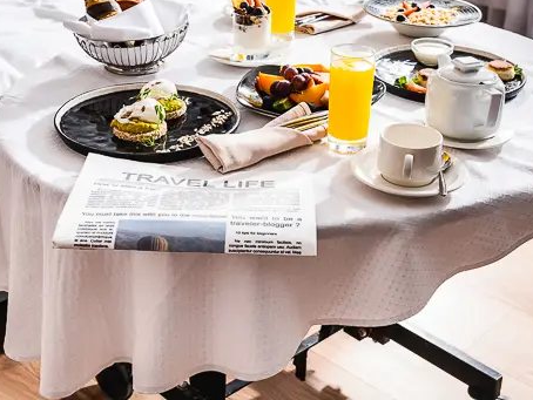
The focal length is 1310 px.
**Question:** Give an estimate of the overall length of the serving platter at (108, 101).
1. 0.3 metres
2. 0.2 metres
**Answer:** 1. 0.3 metres

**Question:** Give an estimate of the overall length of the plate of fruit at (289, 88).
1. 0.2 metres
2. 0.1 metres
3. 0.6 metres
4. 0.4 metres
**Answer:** 1. 0.2 metres

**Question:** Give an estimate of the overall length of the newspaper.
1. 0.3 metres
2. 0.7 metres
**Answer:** 1. 0.3 metres

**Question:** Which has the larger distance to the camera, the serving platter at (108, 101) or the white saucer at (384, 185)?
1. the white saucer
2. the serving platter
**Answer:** 2. the serving platter

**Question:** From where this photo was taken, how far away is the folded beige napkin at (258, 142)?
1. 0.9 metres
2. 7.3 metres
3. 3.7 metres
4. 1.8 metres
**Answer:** 4. 1.8 metres

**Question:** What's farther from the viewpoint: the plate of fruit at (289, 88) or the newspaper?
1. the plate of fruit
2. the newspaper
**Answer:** 1. the plate of fruit

